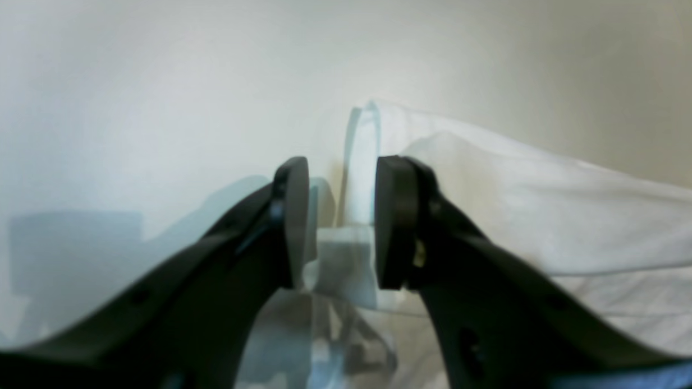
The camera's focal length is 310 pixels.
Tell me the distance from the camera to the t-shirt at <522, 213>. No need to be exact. 16 cm
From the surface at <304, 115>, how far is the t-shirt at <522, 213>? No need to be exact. 12 cm
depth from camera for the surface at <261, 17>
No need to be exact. 14 cm
